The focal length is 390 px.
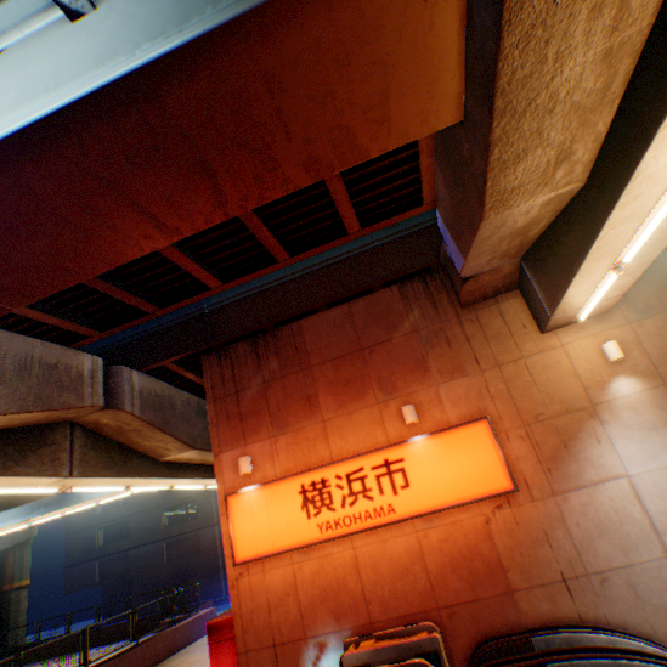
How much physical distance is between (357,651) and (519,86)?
9.46 m

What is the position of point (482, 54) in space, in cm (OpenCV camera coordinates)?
(142, -263, 375)

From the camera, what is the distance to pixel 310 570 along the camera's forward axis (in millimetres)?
8784

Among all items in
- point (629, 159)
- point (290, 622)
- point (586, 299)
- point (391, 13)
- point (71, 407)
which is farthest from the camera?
point (71, 407)

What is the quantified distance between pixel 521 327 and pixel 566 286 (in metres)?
2.52

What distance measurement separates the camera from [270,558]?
914cm

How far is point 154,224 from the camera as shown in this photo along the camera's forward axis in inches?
212

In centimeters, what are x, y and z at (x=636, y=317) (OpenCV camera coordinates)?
(688, -34, 866)

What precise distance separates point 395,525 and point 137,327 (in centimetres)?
1002

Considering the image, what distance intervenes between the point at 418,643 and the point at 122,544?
39626mm

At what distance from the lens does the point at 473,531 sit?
26.6ft

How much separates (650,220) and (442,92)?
3520mm

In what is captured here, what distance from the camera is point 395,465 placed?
8.87 m

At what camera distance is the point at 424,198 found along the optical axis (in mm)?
8401

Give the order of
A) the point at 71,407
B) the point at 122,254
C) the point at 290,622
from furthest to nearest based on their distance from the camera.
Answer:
the point at 71,407 > the point at 290,622 > the point at 122,254

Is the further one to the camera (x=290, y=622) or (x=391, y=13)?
(x=290, y=622)

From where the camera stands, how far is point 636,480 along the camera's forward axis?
7599mm

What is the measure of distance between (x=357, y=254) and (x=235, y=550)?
8.47 meters

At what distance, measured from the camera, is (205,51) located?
12.2 feet

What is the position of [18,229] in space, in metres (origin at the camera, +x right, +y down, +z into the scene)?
(-3.86, -1.27, 4.95)

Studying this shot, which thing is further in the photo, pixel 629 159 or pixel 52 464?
pixel 52 464

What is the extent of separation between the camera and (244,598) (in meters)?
8.98

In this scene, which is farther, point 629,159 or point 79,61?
point 629,159
